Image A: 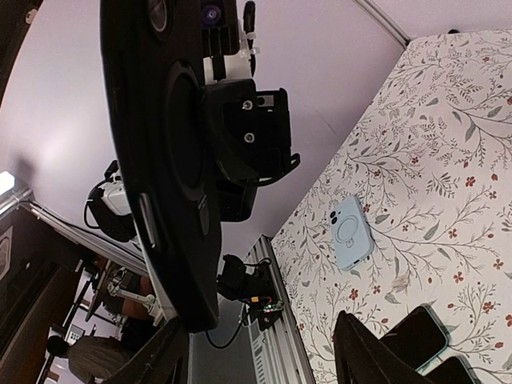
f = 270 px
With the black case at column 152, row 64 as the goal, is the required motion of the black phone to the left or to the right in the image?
left
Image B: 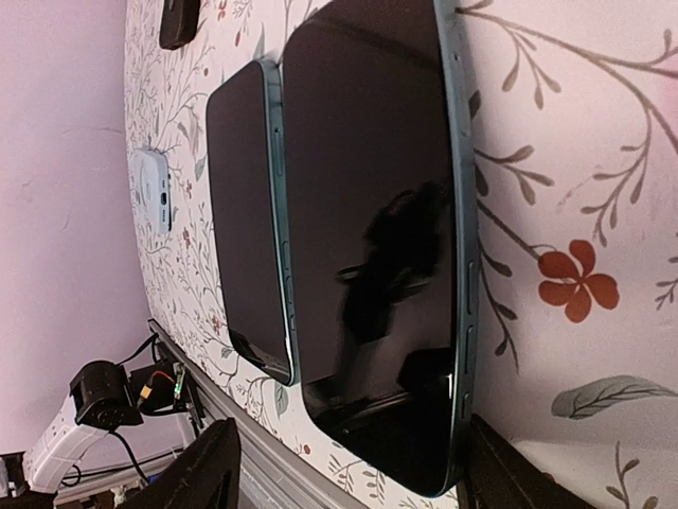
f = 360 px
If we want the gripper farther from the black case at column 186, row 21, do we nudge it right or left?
right
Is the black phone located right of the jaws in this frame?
no
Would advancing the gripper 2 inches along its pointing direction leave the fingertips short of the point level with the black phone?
yes
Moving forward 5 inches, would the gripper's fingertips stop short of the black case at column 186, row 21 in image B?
yes
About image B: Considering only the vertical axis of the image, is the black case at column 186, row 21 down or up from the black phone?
up
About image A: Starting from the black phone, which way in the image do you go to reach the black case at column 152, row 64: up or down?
up
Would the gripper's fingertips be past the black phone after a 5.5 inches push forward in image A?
yes
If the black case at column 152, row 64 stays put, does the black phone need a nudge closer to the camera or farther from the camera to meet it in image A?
closer
